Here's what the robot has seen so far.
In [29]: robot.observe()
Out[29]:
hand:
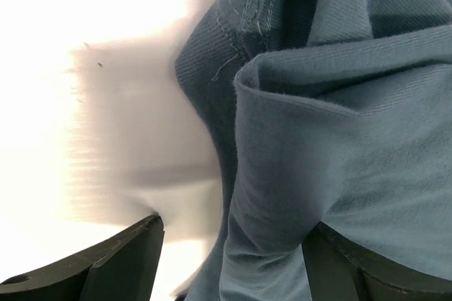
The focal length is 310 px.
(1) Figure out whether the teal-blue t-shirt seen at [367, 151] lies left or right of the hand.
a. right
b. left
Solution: a
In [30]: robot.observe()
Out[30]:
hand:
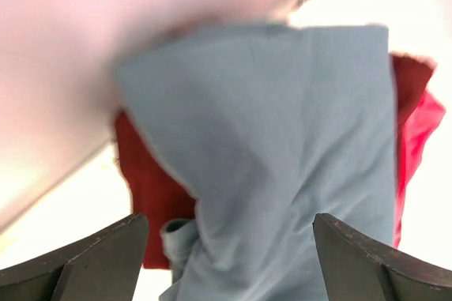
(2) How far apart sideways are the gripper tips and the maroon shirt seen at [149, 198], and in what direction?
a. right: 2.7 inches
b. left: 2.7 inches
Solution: b
